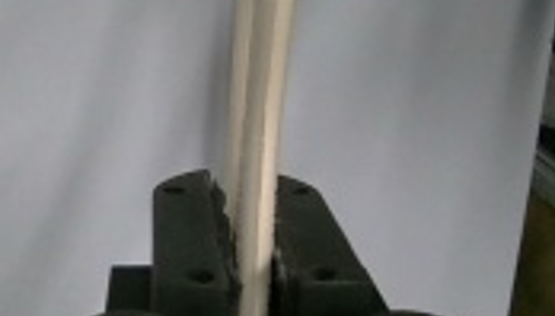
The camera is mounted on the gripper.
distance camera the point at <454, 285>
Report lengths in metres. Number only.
0.212
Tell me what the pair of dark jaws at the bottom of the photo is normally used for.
They are used to grip and hold objects.
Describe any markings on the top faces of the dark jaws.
They have small, dark round holes in them.
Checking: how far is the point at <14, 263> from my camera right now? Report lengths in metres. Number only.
0.144
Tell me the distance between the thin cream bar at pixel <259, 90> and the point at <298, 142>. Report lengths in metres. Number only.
0.112
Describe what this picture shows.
A thin cream-coloured bar stands upright between two dark gripper jaws, in front of a pale grey, softly creased backdrop.
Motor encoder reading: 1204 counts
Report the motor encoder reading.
The motor encoder reads 1204 counts.
